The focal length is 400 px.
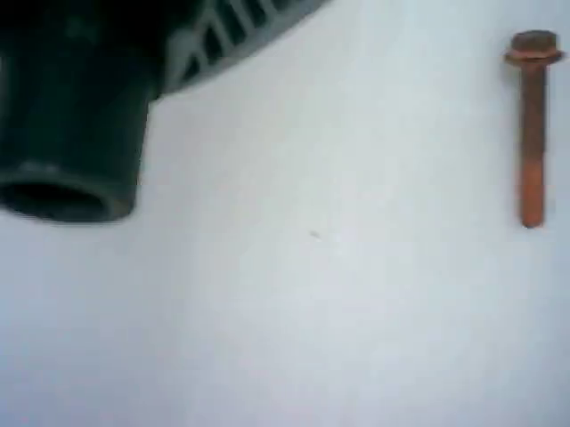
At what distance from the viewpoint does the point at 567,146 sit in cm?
23.0

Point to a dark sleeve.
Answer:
(67,133)

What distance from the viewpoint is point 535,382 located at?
21.2 cm

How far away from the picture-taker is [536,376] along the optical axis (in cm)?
21.2

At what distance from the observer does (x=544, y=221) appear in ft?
0.742
